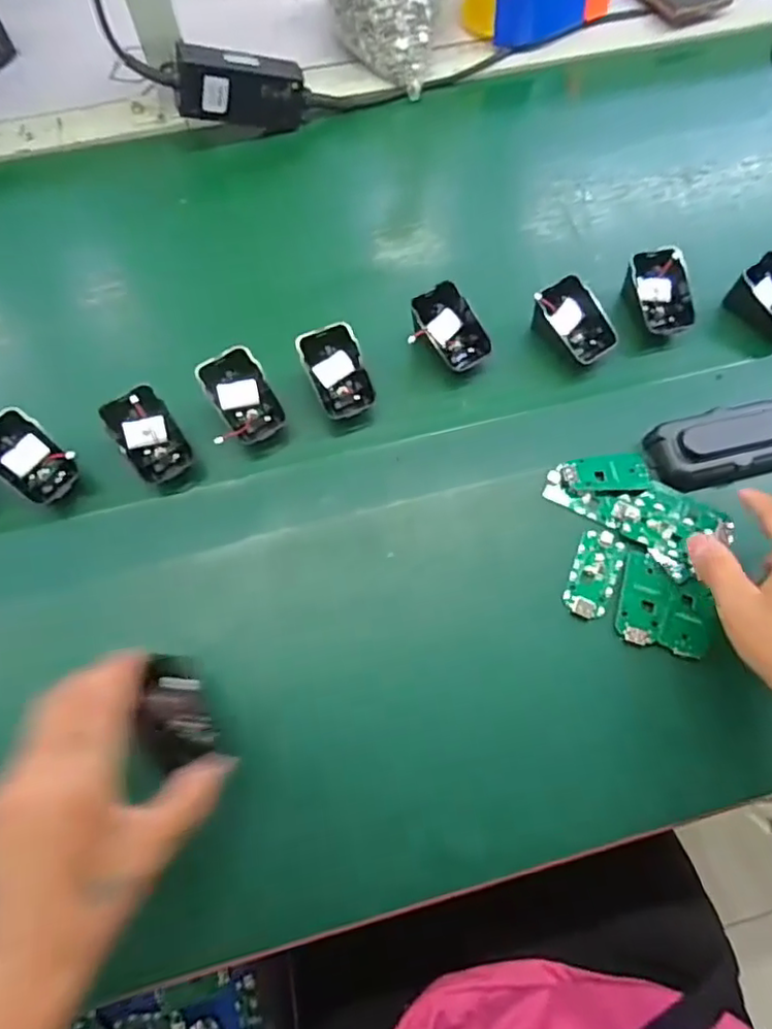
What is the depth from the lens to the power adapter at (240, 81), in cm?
57.0
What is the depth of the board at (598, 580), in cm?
42.9
